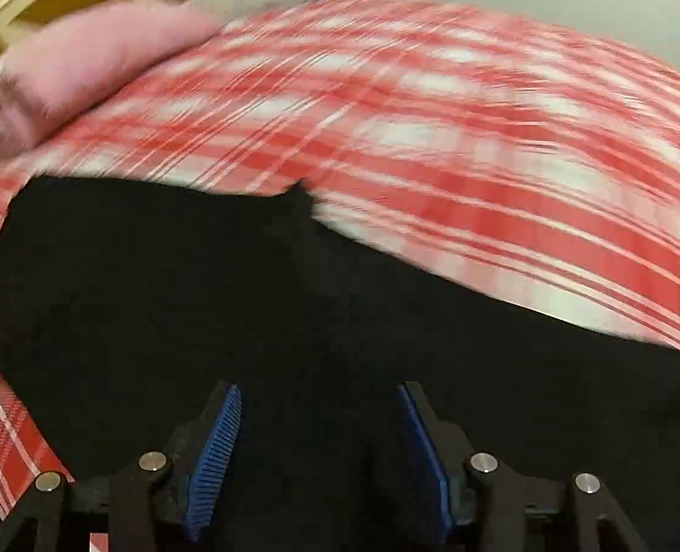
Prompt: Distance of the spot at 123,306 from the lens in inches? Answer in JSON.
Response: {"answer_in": 7.9}

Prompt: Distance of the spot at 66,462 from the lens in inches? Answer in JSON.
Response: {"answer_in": 5.8}

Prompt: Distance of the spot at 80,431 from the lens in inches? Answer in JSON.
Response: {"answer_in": 6.1}

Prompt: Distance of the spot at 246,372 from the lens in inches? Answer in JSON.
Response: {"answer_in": 6.8}

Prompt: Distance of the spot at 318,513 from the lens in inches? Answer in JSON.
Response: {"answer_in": 5.0}

